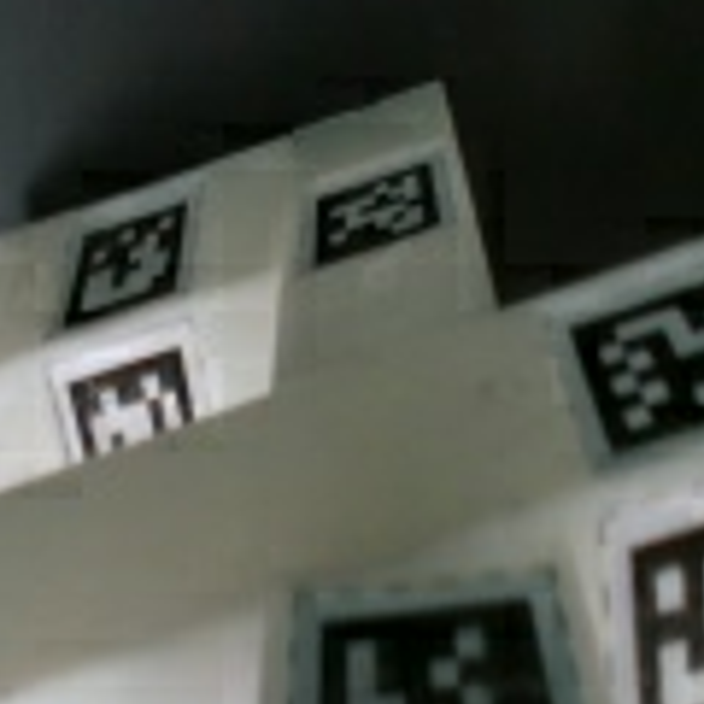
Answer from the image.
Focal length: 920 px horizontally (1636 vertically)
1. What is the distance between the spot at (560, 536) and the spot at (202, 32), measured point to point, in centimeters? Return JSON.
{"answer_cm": 11.0}
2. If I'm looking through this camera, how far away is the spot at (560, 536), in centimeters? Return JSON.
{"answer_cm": 9.3}
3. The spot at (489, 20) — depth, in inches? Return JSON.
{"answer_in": 7.0}
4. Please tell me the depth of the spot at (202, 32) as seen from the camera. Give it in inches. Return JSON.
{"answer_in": 7.1}
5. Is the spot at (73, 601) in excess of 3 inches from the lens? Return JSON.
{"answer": true}
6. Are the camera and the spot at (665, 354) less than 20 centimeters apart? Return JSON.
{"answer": true}
